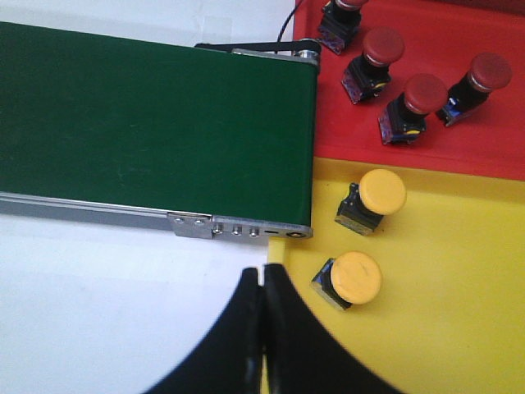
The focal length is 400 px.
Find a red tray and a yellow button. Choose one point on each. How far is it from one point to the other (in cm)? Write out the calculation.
Red tray: pixel (444, 34), depth ≈ 47.5 cm
Yellow button: pixel (381, 189), depth ≈ 31.9 cm
Difference in the image plane ≈ 21.4 cm
Depth difference = 47.5 − 31.9 = 15.6 cm
Straight-line distance = √(difference in the image plane² + depth difference²) = √(21.4² + 15.6²) = 26.5 cm
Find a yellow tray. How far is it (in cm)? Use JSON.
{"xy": [441, 330], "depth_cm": 36.0}
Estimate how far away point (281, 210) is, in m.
0.314
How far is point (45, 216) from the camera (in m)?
0.365
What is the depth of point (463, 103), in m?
0.400
